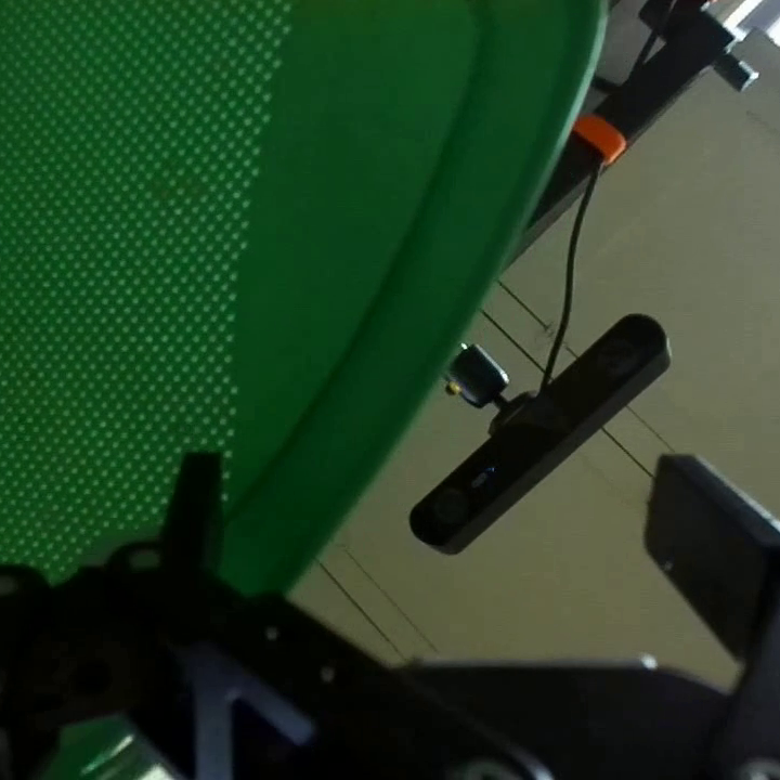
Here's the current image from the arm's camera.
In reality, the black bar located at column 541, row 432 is 0.04 meters wide.
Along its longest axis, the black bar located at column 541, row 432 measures 0.17 meters.
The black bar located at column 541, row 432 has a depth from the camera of 0.43 meters.
